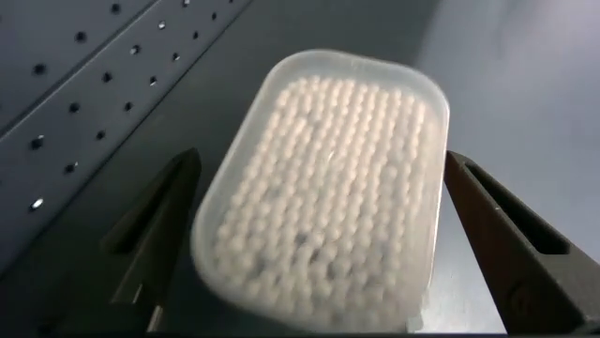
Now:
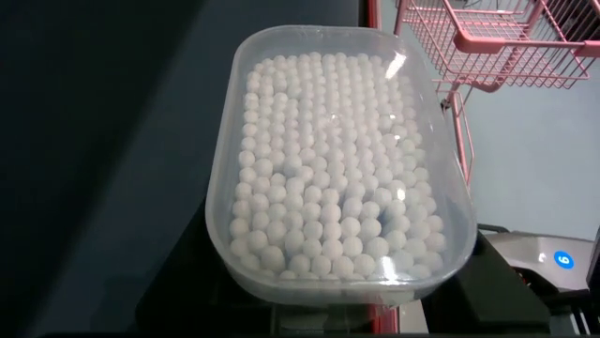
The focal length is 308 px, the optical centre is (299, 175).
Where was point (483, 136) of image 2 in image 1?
out of view
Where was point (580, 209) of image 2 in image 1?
out of view
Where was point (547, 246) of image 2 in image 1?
out of view
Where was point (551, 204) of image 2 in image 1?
out of view
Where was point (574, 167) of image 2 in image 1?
out of view
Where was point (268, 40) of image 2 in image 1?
moved
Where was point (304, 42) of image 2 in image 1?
moved
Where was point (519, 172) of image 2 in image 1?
out of view
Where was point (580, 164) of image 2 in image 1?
out of view
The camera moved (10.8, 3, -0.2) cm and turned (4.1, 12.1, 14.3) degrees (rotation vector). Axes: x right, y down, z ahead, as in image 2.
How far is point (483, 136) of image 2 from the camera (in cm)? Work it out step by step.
In image 1: out of view, so can't triangulate
Estimated depth ≈ 137.7 cm
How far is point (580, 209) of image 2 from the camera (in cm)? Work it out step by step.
In image 1: out of view, so can't triangulate
Estimated depth ≈ 120.4 cm
